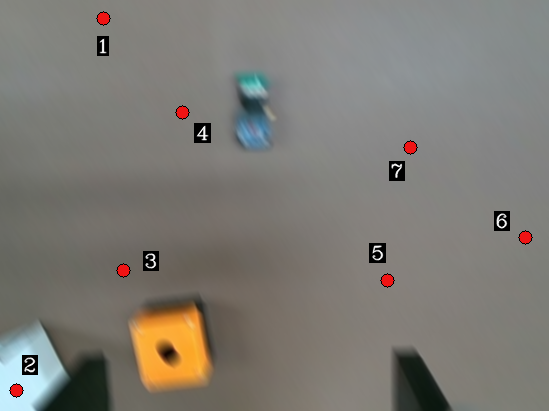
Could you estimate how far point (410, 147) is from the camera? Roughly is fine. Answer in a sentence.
Point (410, 147) sits about 56cm away.
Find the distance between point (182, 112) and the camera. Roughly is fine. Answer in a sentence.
It's roughly 57cm from the lens.
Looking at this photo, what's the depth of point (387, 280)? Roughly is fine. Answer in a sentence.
The depth is 60cm.
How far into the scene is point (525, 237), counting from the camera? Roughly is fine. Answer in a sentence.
I'd say 58cm.
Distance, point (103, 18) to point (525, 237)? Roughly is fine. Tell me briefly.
Roughly 56cm in a straight line.
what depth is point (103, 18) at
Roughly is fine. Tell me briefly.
Estimated at 56cm.
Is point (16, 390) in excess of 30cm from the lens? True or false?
True
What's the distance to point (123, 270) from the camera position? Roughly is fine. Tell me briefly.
Roughly 61cm from the viewpoint.
